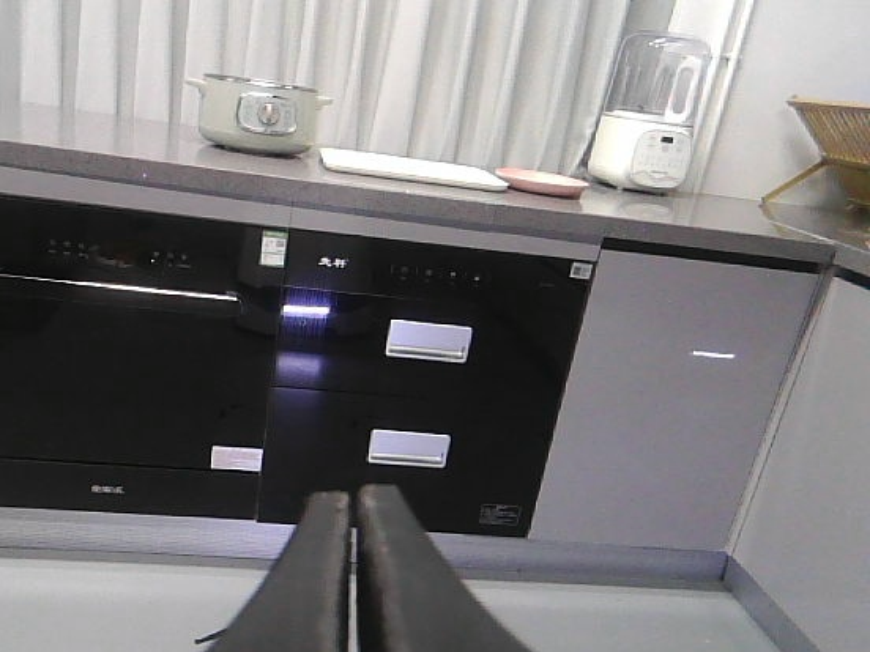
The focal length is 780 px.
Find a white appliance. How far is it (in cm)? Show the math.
Pixel: (640, 150)
Edge pixels: (605, 102), (694, 120)
Span in pixels = √((694 - 605)² + (120 - 102)²) = 91 px
Real span ≈ 21.6 cm
Depth = focal length · real span / span in pixels = 780 · 21.6 / 91 = 185.1 cm
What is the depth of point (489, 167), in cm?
203.4
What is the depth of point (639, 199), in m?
1.79
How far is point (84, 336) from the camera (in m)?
1.43
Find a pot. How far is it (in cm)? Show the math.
Pixel: (248, 114)
Edge pixels: (201, 107), (316, 125)
Span in pixels = √((316 - 201)² + (125 - 107)²) = 116 px
Real span ≈ 23.3 cm
Depth = focal length · real span / span in pixels = 780 · 23.3 / 116 = 156.7 cm
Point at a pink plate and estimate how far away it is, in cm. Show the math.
Pixel: (539, 181)
Edge pixels: (496, 175), (583, 189)
Span in pixels = √((583 - 496)² + (189 - 175)²) = 88 px
Real span ≈ 18.0 cm
Depth = focal length · real span / span in pixels = 780 · 18.0 / 88 = 159.5 cm
